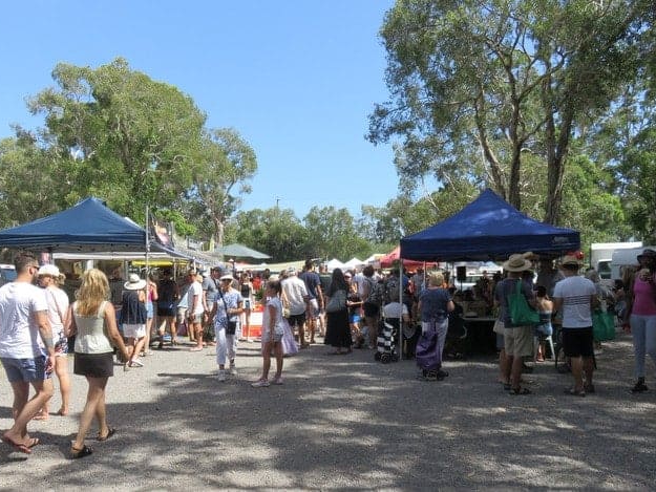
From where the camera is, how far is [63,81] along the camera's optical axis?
109ft

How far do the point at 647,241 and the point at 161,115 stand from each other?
80.2 ft

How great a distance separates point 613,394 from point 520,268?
1.83 meters

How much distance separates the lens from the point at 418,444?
5.60 metres

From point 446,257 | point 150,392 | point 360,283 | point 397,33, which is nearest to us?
point 150,392

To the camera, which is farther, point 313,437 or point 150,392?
point 150,392

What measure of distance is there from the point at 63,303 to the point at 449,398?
4.43 metres

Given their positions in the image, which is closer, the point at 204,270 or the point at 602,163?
the point at 204,270

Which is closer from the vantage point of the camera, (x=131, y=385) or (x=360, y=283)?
(x=131, y=385)

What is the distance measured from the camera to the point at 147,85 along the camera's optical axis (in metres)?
31.7

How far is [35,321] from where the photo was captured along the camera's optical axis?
17.0 feet

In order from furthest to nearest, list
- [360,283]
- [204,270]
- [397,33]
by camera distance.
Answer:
[204,270] → [397,33] → [360,283]

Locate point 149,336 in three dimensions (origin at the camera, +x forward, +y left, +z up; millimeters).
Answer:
(12448, 3460, -1750)

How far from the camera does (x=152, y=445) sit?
5.57 meters

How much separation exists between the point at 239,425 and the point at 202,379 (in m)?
2.88

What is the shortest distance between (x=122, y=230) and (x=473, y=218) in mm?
6414

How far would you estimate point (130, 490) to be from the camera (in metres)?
4.45

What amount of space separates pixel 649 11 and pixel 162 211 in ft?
79.1

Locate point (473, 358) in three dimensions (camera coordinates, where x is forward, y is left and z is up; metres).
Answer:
(11.14, -2.51, -1.94)

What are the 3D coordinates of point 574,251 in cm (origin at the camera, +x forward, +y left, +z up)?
(1119, -426, -9)

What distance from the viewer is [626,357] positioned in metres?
10.9

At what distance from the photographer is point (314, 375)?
9.40 m

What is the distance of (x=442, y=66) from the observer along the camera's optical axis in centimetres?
1784
